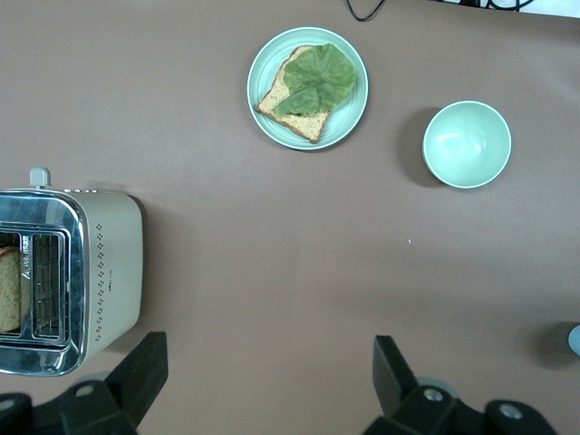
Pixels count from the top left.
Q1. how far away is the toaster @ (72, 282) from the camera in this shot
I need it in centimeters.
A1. Close to 45.5 centimeters.

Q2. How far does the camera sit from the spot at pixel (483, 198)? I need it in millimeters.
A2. 594 millimeters, roughly.

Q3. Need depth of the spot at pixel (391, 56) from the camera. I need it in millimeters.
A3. I'd say 585 millimeters.

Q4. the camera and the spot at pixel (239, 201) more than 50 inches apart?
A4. No.

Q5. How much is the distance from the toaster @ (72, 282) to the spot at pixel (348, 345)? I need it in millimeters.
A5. It's about 444 millimeters.

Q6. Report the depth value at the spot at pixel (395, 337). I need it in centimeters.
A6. That's 61.7 centimeters.

